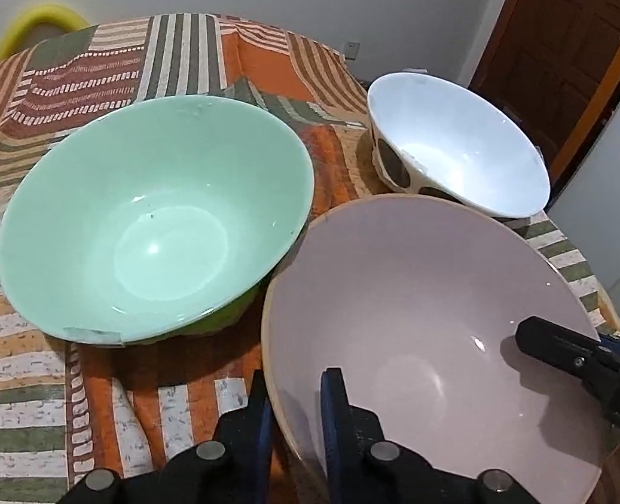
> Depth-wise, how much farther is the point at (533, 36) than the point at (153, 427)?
Roughly 1.278 metres.
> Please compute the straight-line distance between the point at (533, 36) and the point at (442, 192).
About 1.962 metres apart.
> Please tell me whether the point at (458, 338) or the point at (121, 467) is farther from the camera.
It's the point at (458, 338).
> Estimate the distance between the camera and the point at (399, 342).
It's about 0.165 metres away.
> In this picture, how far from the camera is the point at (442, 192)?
The camera is 0.189 metres from the point at (442, 192).
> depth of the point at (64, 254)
It's about 0.144 metres away.
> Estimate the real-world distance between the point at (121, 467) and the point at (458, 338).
Roughly 0.161 metres.
